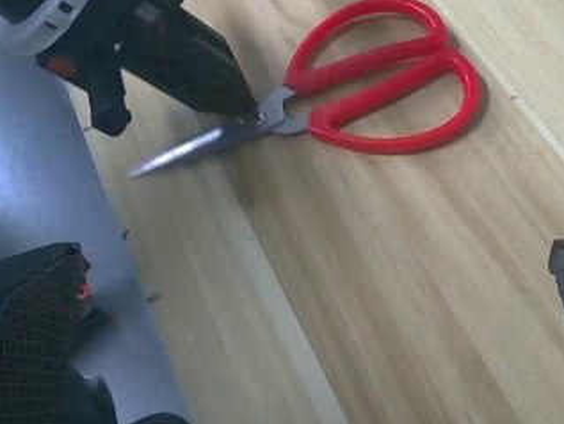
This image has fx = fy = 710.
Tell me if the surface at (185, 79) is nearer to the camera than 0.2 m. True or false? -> False
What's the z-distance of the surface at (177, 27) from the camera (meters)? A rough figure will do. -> About 0.28 m from the camera.
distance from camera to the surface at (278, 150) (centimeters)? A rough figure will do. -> Depth: 32 cm.
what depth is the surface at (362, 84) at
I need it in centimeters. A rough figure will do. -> That's 34 cm.
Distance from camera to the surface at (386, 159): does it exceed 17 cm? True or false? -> True
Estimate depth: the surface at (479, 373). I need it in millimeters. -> Its depth is about 267 mm.
